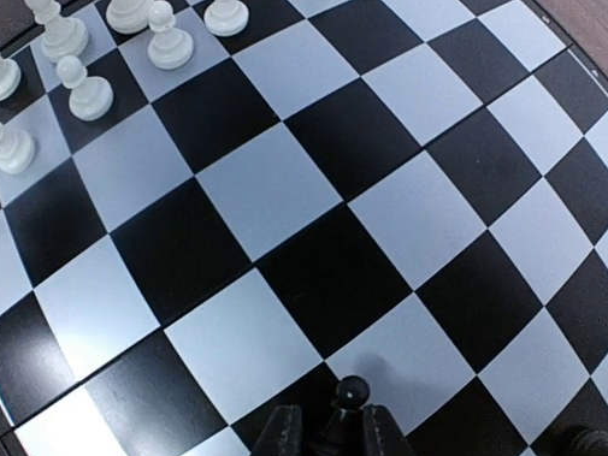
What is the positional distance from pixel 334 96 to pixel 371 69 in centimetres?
1.8

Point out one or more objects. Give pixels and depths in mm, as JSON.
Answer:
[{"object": "board", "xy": [295, 199], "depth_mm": 117}]

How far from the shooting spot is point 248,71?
0.128m

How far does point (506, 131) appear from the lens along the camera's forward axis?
0.127 metres

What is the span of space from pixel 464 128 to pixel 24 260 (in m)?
0.150

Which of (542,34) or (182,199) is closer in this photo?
(182,199)

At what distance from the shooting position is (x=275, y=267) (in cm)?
11.2

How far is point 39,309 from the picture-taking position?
0.106 metres

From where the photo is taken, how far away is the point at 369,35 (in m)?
0.134

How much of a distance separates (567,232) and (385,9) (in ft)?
0.347

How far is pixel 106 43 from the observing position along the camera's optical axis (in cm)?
13.0

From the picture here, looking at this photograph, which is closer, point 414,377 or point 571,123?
point 414,377

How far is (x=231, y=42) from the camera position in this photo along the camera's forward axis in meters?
0.131

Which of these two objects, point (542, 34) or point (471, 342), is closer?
point (471, 342)

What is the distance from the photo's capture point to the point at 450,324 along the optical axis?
11.0 centimetres

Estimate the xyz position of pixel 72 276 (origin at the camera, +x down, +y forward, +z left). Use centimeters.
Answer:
(1.5, 10.9, 6.9)

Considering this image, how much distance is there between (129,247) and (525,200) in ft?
0.409

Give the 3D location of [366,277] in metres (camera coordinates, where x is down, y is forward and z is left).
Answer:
(0.014, 0.112, -0.017)
